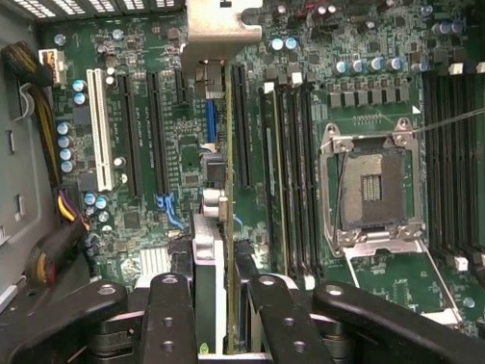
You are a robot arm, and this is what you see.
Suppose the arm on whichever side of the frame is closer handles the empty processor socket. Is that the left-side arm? No.
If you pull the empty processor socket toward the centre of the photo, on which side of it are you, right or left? Left.
